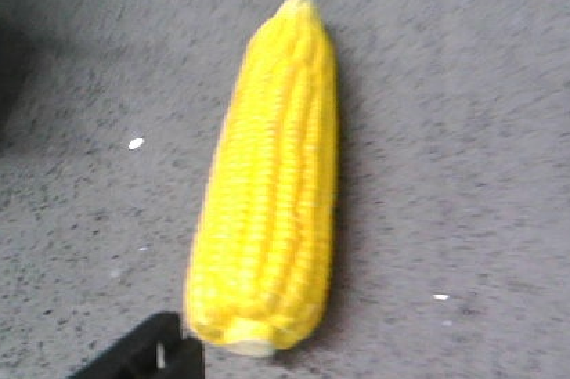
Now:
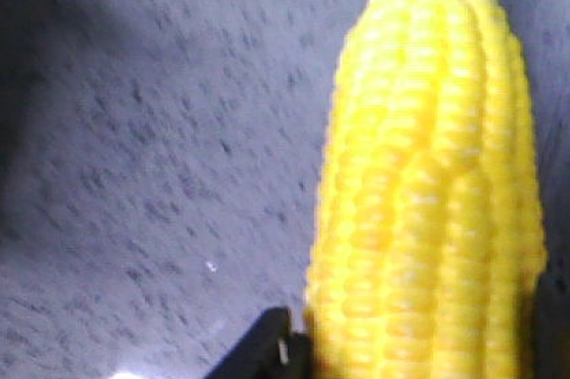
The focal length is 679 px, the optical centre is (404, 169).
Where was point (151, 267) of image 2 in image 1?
[101, 147]
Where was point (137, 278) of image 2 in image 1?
[92, 154]
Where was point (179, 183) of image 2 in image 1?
[119, 108]
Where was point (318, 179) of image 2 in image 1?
[202, 90]
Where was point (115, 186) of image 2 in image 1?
[78, 114]
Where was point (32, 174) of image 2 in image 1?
[25, 115]
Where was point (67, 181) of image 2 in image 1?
[47, 116]
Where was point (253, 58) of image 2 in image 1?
[163, 50]
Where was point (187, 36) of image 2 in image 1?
[124, 44]
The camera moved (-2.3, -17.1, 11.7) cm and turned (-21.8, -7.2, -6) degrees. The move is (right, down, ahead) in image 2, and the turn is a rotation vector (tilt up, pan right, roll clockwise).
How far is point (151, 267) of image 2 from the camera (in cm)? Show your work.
Same point in image 1: (101, 147)
Lens distortion: small
Corrected for the turn = (101, 147) rotated by (21.8, 7.2, 6) degrees = (193, -150)
Disparity in y = -150 − 267 = -417 px
Pixels from centre = -150 − 169 = -319 px
Depth = (focal length × move down − pixels from centre × move ahead) / disparity = (679 × (-17.1) − (-319) × 11.7) / (-417) = (-11610.9 − (-3732.3)) / (-417) = -7878.6 / (-417) = 18.9 cm
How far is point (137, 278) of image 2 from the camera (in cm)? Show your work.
Same point in image 1: (92, 154)
Lens distortion: small
Corrected for the turn = (92, 154) rotated by (21.8, 7.2, 6) degrees = (185, -143)
Disparity in y = -143 − 278 = -421 px
Pixels from centre = -143 − 169 = -312 px
Depth = (focal length × move down − pixels from centre × move ahead) / disparity = (679 × (-17.1) − (-312) × 11.7) / (-421) = (-11610.9 − (-3650.4)) / (-421) = -7960.5 / (-421) = 18.9 cm
